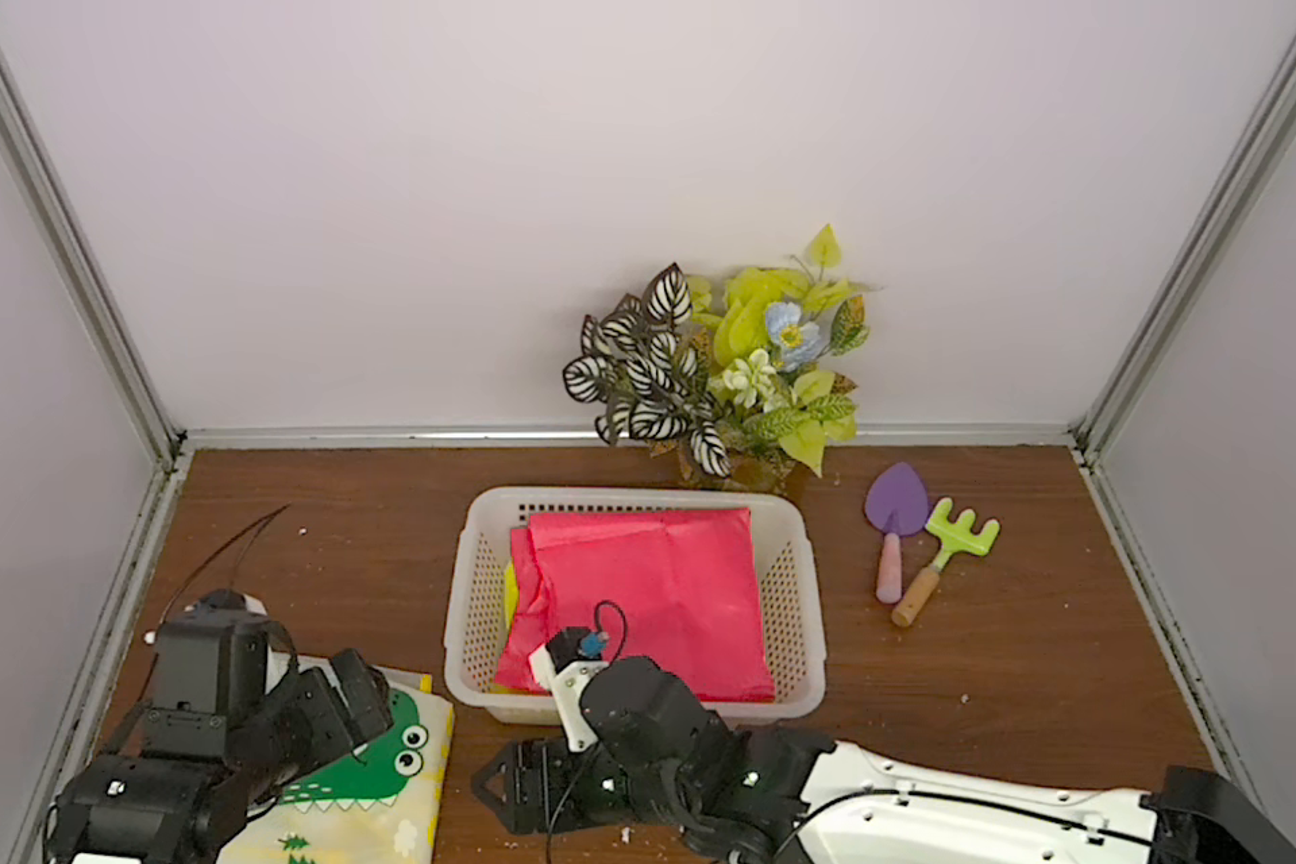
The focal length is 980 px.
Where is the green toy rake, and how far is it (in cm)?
(952, 532), 113.4 cm
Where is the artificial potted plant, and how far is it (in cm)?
(741, 375), 96.0 cm
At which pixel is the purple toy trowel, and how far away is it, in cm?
(897, 502), 115.9 cm
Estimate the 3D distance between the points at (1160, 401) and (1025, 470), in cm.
16.7
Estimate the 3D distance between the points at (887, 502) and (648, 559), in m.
0.352
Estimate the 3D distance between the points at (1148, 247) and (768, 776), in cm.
82.1
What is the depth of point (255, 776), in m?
0.610
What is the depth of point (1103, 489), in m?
1.247
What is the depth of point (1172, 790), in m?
0.471
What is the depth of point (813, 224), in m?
1.041
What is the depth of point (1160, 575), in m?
1.155
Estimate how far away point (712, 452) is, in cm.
90.2
